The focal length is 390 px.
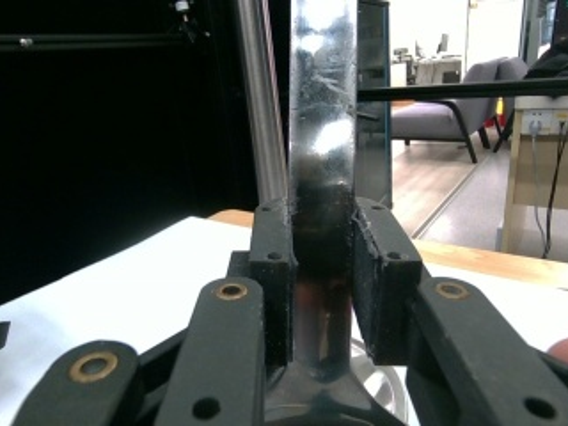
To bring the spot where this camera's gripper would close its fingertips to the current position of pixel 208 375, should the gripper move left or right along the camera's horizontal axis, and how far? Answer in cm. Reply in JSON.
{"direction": "left", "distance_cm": 2.1}

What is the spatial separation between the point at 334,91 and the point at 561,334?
1.085 feet

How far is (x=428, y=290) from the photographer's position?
0.235 feet

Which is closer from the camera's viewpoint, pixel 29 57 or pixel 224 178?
pixel 29 57

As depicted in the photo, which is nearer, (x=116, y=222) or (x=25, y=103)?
(x=25, y=103)

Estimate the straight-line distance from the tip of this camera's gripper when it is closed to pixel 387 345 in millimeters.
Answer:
40

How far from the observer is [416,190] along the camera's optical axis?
2558 mm

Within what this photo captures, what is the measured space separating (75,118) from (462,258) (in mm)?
986

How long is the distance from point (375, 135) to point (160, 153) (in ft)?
3.634

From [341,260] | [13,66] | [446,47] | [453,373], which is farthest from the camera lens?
[446,47]

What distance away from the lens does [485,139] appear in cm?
329.6

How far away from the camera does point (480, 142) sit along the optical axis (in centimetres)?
343.6

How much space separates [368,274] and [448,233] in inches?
77.56

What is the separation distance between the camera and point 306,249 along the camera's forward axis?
3.70 inches

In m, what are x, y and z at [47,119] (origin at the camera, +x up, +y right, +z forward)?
(0.231, -0.587, 0.958)

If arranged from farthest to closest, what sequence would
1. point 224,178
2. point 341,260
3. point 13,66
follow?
point 224,178 → point 13,66 → point 341,260

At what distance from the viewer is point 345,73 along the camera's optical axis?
0.091 metres

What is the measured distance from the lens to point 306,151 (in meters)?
0.092

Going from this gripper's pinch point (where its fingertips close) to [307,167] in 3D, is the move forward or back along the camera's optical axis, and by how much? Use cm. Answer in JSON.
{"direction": "back", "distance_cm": 2.0}

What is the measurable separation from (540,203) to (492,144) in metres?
2.343

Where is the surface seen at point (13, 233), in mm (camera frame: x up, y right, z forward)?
(-49, -646, 924)

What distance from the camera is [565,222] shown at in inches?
68.28

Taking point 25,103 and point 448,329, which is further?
point 25,103

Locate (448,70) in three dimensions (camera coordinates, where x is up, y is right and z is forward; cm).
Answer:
(148.4, 170.6, 396.2)

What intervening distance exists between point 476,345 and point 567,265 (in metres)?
0.471

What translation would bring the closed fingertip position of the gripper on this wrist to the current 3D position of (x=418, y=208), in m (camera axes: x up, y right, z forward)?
(0.033, 0.774, 2.131)

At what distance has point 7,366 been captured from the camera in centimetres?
36.1
